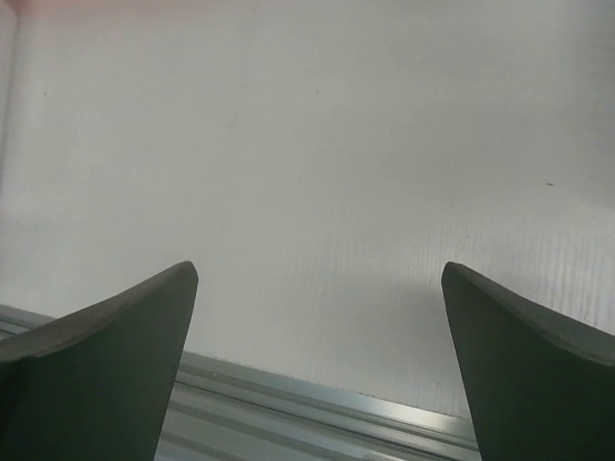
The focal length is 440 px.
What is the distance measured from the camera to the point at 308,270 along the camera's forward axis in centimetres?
39.8

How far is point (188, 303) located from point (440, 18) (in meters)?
0.352

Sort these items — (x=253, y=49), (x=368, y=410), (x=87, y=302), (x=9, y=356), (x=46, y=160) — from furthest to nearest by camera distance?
(x=46, y=160) → (x=87, y=302) → (x=253, y=49) → (x=368, y=410) → (x=9, y=356)

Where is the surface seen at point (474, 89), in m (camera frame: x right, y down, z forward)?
(0.140, -0.119, 0.358)

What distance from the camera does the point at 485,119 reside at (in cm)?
35.2

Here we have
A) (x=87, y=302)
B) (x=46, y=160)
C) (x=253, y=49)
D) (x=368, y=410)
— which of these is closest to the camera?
(x=368, y=410)

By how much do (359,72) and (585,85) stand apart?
7.30 inches

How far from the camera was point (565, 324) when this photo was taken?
90 millimetres

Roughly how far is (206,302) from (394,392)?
7.79 inches

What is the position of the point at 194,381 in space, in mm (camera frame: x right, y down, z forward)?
(-110, 147, 434)

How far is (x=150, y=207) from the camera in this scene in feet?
1.575

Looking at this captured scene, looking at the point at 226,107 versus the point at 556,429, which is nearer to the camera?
the point at 556,429

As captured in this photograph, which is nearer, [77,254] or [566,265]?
[566,265]

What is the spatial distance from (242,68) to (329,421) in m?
0.352

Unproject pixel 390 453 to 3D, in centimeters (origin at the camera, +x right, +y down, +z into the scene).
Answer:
(6.7, 17.8, 34.9)

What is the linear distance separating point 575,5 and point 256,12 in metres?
0.297

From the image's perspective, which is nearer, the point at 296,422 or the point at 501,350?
the point at 501,350

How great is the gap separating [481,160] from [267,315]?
23.1cm

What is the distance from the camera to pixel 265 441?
0.394 metres

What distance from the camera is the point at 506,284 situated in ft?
1.091

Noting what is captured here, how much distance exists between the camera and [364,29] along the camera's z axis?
40.5 centimetres

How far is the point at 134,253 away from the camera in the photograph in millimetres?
481

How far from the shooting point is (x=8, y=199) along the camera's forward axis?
57.7cm
